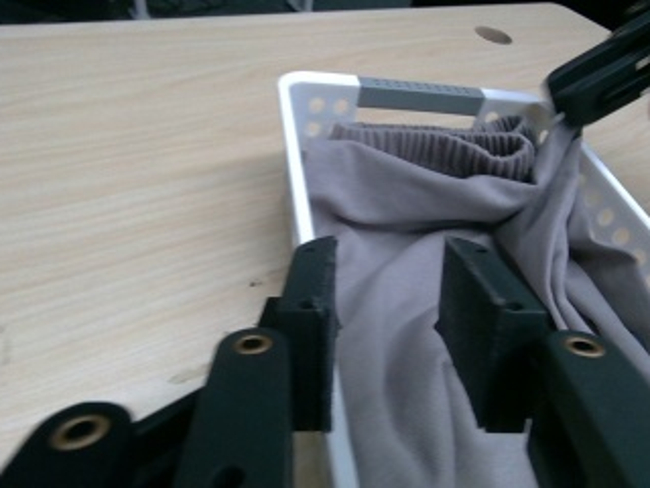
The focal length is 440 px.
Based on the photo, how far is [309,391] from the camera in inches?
3.05

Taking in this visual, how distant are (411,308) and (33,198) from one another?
0.709 ft

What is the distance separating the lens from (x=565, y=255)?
0.218 metres

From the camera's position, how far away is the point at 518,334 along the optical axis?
7.5 cm

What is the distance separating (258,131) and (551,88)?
0.646 feet

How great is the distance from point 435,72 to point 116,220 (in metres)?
0.340

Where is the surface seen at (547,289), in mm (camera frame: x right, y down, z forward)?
(109, 22, 209)

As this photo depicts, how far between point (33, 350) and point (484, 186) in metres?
0.227

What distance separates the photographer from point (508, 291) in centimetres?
8.0

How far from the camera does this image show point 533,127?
0.269m

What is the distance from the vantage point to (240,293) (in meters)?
0.233

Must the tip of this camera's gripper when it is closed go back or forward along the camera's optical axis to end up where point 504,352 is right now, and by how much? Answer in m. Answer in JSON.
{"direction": "back", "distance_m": 0.037}

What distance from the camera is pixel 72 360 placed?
19.7 centimetres

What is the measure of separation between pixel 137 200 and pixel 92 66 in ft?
0.521

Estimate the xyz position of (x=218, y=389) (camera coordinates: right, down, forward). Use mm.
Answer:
(-14, 20, 61)

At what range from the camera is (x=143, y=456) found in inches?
2.43

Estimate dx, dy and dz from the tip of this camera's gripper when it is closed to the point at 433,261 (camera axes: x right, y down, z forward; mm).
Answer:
(41, 2, 117)

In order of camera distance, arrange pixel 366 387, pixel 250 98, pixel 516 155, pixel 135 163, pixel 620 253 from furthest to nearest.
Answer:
pixel 250 98 → pixel 135 163 → pixel 516 155 → pixel 620 253 → pixel 366 387

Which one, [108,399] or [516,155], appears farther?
[516,155]

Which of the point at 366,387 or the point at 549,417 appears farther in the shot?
the point at 366,387

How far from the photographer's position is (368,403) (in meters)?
0.171

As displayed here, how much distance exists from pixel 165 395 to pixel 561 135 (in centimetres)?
23.9

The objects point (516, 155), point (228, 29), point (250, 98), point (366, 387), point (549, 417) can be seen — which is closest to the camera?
point (549, 417)

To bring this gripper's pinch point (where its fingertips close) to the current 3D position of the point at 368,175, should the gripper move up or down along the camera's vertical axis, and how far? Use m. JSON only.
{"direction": "up", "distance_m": 0.044}

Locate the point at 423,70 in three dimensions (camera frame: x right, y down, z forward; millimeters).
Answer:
(101, -176, 441)

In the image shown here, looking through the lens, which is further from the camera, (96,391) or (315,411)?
(96,391)

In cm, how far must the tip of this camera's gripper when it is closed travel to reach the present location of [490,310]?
3.7
